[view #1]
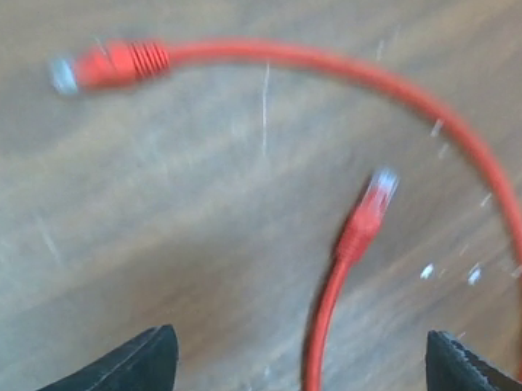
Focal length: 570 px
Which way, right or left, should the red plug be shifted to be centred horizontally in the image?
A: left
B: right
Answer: B
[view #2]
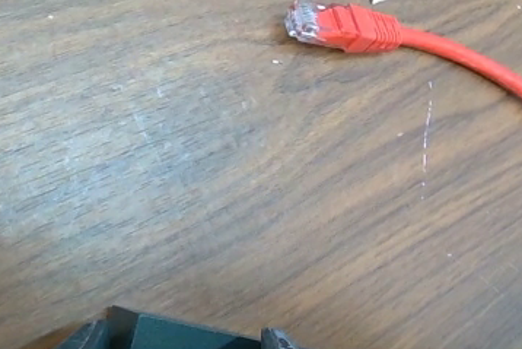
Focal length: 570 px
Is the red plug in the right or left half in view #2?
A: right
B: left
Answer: A
